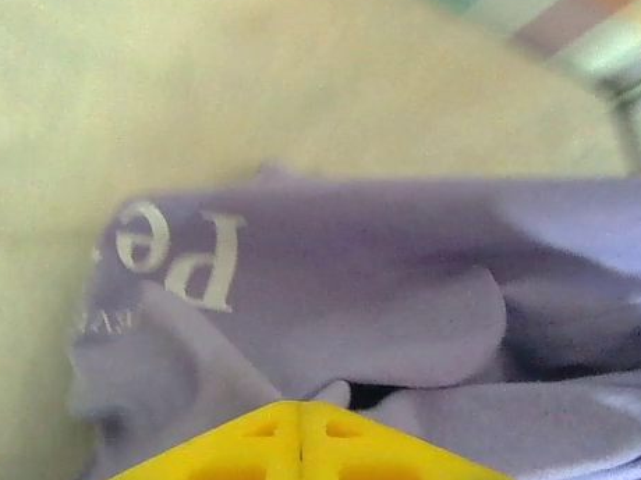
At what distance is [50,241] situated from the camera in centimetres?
28.5

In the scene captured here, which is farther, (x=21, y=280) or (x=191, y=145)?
(x=191, y=145)

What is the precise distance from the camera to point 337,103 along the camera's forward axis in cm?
45.1

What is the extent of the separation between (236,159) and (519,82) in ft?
1.377

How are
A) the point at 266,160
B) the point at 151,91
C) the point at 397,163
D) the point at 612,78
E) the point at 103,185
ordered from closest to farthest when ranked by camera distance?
the point at 103,185
the point at 151,91
the point at 266,160
the point at 397,163
the point at 612,78

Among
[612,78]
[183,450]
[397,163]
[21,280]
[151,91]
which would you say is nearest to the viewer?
[183,450]

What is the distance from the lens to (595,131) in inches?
28.49

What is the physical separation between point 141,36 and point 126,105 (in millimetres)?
57

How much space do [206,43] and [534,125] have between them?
40.7cm

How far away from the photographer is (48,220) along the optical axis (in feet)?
0.945

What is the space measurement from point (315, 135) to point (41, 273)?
0.227m

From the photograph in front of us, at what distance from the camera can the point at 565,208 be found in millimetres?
189

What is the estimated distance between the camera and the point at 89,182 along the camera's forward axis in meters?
0.308

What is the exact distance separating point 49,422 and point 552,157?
573 millimetres

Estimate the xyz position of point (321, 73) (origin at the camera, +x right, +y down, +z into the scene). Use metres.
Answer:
(0.000, -0.139, 0.452)

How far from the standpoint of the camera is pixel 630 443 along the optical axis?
0.527ft

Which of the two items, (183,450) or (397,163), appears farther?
(397,163)

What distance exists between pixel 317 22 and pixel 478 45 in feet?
0.785

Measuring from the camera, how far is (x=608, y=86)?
804 mm

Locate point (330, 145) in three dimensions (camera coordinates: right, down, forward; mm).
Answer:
(8, -75, 431)

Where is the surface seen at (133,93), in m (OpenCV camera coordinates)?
(-0.120, -0.094, 0.342)

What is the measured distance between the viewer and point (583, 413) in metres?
0.170

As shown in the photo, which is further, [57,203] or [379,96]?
[379,96]
